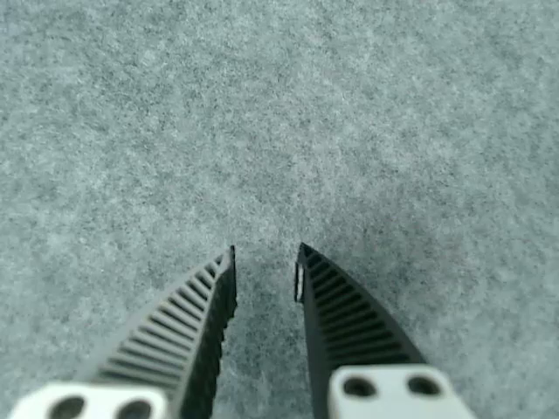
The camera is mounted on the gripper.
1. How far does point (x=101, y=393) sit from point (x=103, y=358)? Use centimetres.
1.4 cm or so.
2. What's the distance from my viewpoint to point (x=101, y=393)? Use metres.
The depth is 0.071 m.
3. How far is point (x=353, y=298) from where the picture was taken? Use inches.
Point (x=353, y=298) sits about 4.1 in away.
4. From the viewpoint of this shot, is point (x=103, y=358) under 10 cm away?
Yes
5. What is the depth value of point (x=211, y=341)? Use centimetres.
Maybe 10.3 cm.
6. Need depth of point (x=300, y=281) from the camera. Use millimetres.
About 123 mm from the camera.
